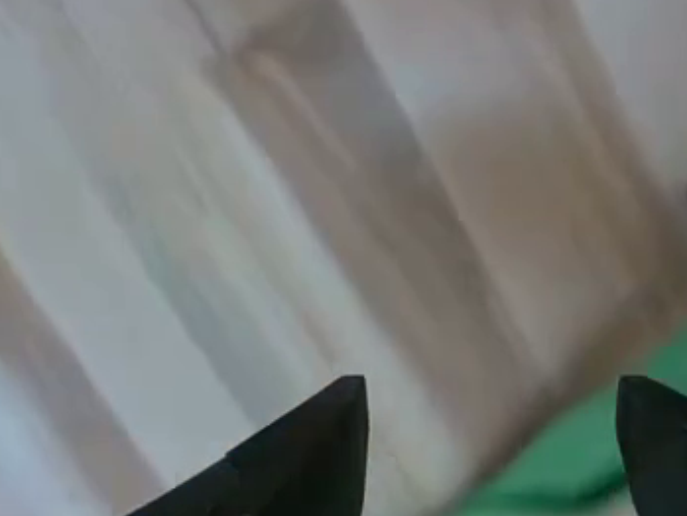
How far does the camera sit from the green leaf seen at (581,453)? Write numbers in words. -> one hundred fifty-two millimetres
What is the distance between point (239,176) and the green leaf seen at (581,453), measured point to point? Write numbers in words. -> one hundred twelve millimetres
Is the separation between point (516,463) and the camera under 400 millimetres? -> yep
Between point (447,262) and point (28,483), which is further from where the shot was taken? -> point (28,483)
